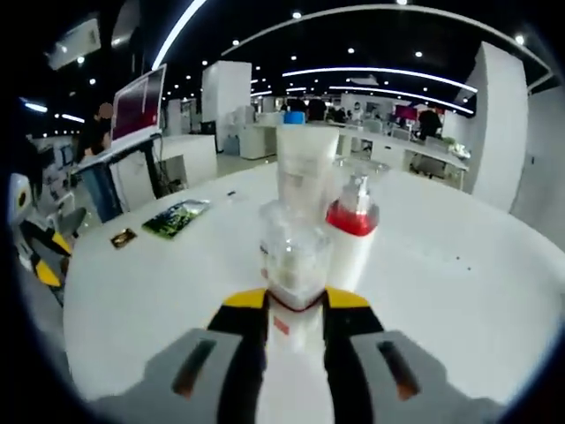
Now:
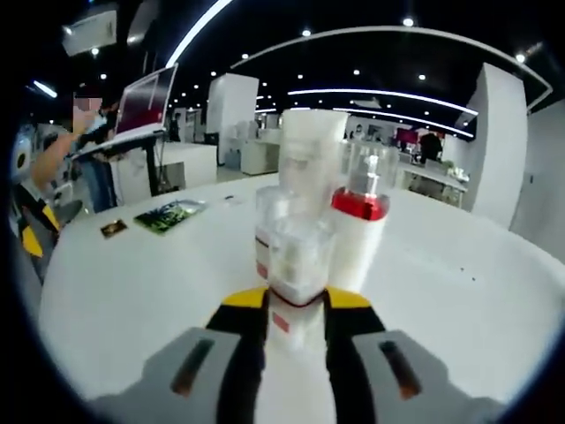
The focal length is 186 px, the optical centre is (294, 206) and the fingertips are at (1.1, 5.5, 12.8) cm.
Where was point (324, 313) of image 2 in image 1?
[323, 313]
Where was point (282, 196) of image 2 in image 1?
[280, 213]
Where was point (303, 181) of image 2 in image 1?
[299, 197]
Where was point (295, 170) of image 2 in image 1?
[292, 187]
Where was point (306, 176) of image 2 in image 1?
[302, 192]
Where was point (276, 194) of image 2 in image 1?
[275, 212]
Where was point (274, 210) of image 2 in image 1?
[274, 225]
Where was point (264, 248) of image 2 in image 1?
[264, 254]
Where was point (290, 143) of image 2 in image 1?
[287, 159]
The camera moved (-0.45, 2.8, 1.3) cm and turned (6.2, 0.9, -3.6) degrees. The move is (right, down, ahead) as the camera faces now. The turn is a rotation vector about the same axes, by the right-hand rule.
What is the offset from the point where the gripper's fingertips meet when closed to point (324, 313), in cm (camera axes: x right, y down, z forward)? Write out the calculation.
Same point in image 1: (323, 313)
Lens distortion: too large to triangulate
Depth ≈ 9.5 cm
Right of the camera ≈ 1.7 cm
Down from the camera ≈ 6.3 cm
From the fingertips = (right, down, depth) - fingertips = (1.7, 6.3, 9.5) - (1.1, 5.5, 12.8) = (0.6, 0.8, -3.3) cm
Between the fingers? maybe
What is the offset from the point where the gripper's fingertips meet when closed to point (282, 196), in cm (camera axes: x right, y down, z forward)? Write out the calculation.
Same point in image 1: (280, 213)
Lens distortion: small
Corrected for the turn = (280, 213) rotated by (-6.2, -0.9, 3.6) degrees = (276, 232)
Disparity in y = 232 - 196 = 36 px
Pixels from centre = 232 - 206 = 26 px
Depth = (focal length × move down - pixels from centre × move ahead) / disparity = (186 × 2.8 - 26 × 1.3) / 36 = (520.8 - 33.8) / 36 = 487 / 36 = 13.5 cm
Right of the camera = (x - centre x) × depth / focal length = (282 - 294) × 13.5 / 186 = -0.9 cm
Down from the camera = (y - centre y) × depth / focal length = (196 - 206) × 13.5 / 186 = -0.7 cm
From the fingertips = (right, down, depth) - fingertips = (-0.9, -0.7, 13.5) - (1.1, 5.5, 12.8) = (-2.0, -6.2, 0.7) cm
Between the fingers? no
